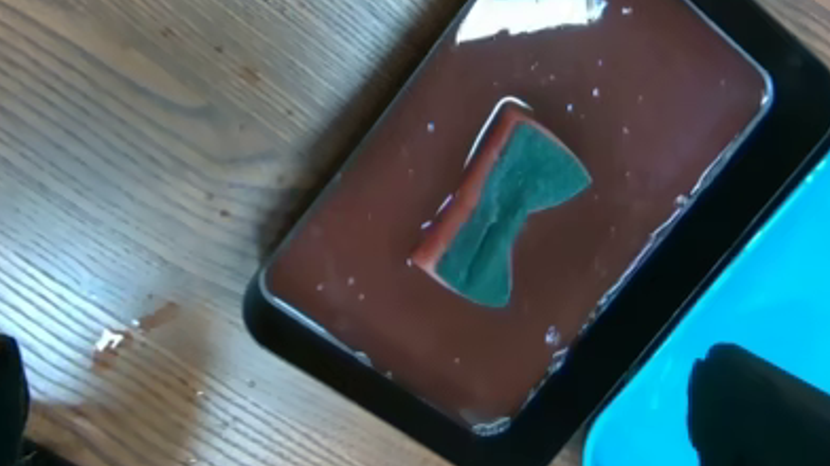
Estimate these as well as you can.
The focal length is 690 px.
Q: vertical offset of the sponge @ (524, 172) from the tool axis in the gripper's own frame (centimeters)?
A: Down: 10.6 centimeters.
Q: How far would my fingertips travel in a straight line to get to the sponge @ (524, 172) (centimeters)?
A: Approximately 28.0 centimeters.
